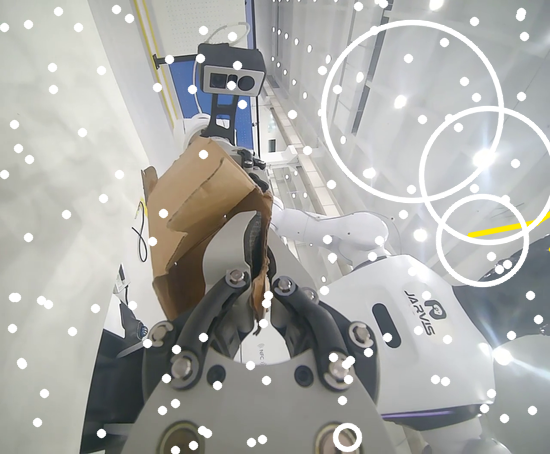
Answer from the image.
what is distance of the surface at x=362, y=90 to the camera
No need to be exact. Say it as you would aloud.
four hundred seventy centimetres
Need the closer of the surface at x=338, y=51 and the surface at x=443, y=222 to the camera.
the surface at x=443, y=222
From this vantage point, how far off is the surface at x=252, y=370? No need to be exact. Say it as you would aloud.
six centimetres
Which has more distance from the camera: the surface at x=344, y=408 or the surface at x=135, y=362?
the surface at x=135, y=362
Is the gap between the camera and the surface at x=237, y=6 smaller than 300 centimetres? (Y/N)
Y
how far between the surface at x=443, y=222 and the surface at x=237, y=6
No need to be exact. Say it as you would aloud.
four hundred seventy-two centimetres
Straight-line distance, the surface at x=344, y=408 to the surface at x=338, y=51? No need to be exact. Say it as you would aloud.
six hundred ninety-two centimetres
